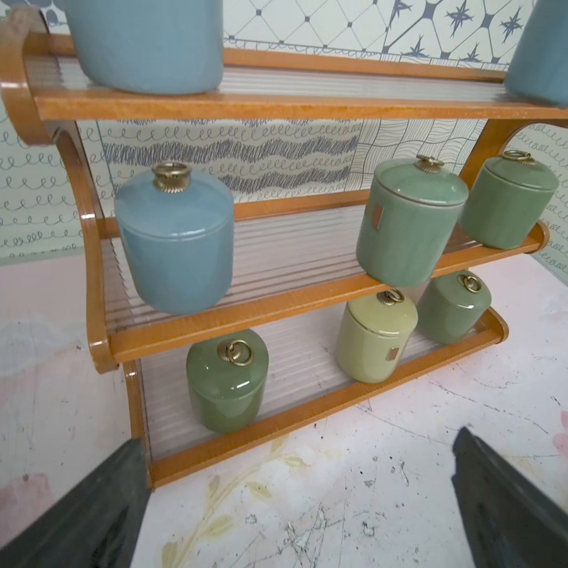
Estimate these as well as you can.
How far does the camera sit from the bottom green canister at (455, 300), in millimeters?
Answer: Relative to the camera, the bottom green canister at (455, 300) sits at a depth of 396 mm.
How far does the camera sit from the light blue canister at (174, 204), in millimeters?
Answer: Relative to the camera, the light blue canister at (174, 204) sits at a depth of 196 mm.
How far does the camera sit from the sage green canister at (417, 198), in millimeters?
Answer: Relative to the camera, the sage green canister at (417, 198) sits at a depth of 245 mm.
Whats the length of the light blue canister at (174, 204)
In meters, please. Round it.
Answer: A ruler laid along the light blue canister at (174, 204) would read about 0.10 m.
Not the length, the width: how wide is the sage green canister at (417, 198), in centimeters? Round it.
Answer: The real width of the sage green canister at (417, 198) is roughly 7 cm.
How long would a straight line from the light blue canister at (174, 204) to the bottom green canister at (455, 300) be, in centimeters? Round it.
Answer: Taking depth into account, the light blue canister at (174, 204) and the bottom green canister at (455, 300) are 34 cm apart.
